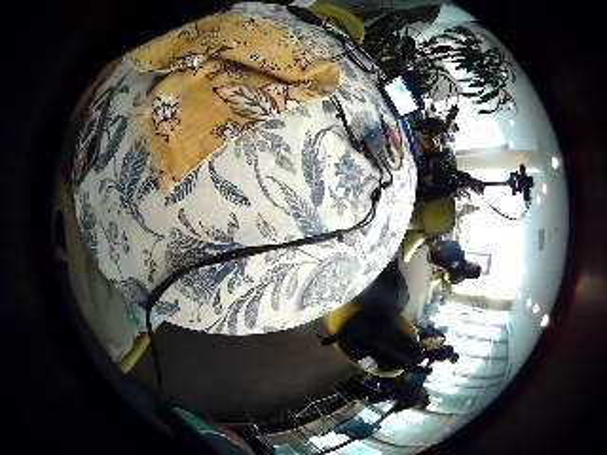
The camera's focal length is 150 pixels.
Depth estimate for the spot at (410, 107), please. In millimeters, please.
293 millimeters

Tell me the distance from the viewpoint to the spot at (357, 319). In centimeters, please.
60.5 centimeters

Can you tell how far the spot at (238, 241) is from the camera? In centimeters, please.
14.0 centimeters

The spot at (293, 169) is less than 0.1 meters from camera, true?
no

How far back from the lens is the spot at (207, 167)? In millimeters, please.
121 millimeters

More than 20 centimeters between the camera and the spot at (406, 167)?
yes

